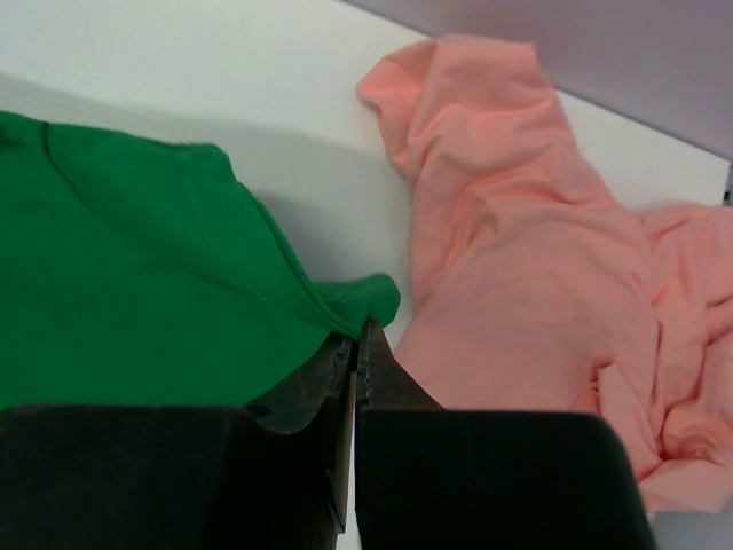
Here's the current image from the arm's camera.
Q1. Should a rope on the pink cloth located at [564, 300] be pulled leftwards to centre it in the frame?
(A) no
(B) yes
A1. (B) yes

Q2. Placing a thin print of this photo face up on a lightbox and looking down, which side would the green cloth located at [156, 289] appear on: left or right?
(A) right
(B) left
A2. (B) left

